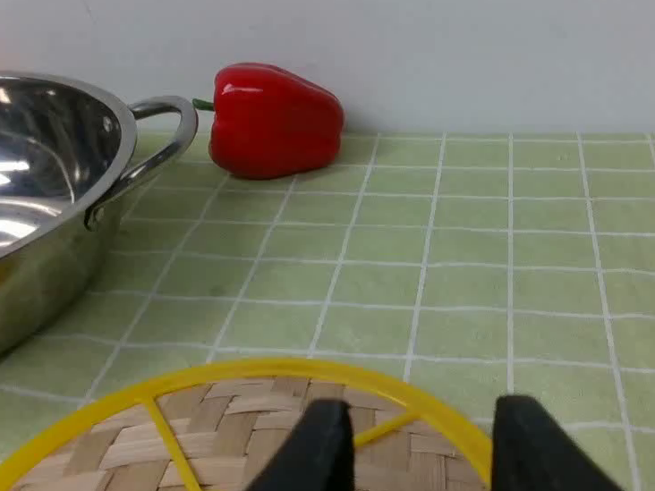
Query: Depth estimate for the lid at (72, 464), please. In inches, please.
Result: about 12.5 in
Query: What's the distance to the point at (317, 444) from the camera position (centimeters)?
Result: about 9.9 cm
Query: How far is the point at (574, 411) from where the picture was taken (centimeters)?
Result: about 33.9 cm
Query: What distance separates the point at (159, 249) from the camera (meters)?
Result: about 0.491 m
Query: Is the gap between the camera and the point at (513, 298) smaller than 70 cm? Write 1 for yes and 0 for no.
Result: 1
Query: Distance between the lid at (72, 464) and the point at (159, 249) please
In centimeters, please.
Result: about 19.1 cm
